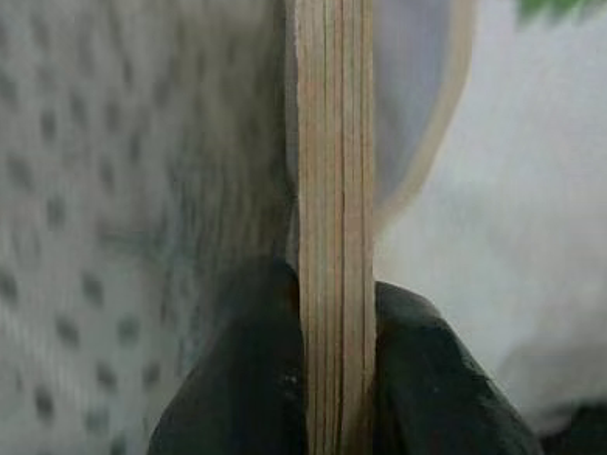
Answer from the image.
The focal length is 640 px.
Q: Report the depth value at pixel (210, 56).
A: 25.6 centimetres
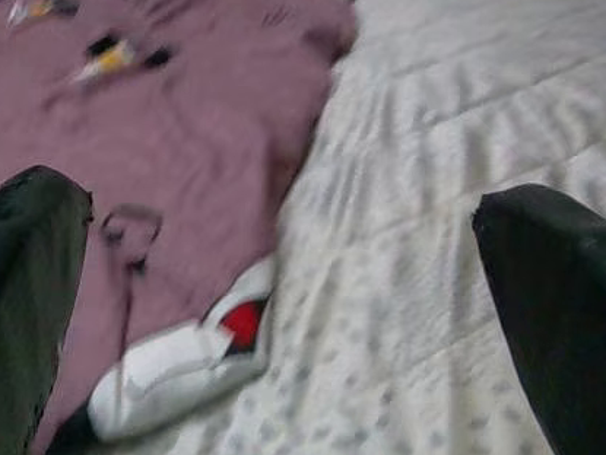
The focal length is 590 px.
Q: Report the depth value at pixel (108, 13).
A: 79.8 centimetres
